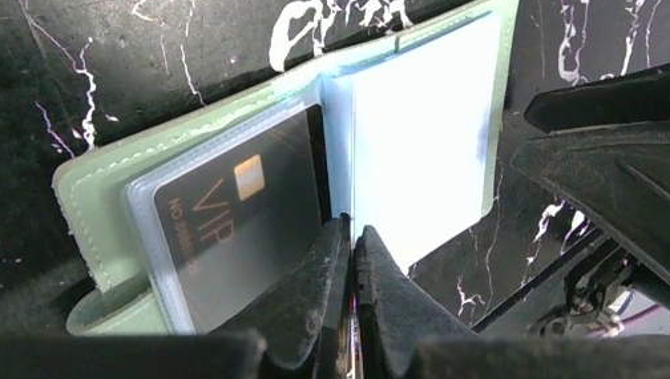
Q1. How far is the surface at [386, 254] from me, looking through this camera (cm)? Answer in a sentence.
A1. Measured from the camera, the surface at [386, 254] is 11.6 centimeters away.

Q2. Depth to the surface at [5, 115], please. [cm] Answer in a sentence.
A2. The camera is separated from the surface at [5, 115] by 12.2 centimeters.

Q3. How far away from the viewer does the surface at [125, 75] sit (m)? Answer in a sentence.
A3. Relative to the camera, the surface at [125, 75] sits at a depth of 0.133 meters.

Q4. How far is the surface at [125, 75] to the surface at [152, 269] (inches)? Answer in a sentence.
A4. From the surface at [125, 75] to the surface at [152, 269] it is 2.0 inches.

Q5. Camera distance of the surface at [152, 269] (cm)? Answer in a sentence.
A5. The surface at [152, 269] lies at roughly 15.1 centimeters from the camera.

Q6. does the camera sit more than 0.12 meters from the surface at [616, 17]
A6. yes

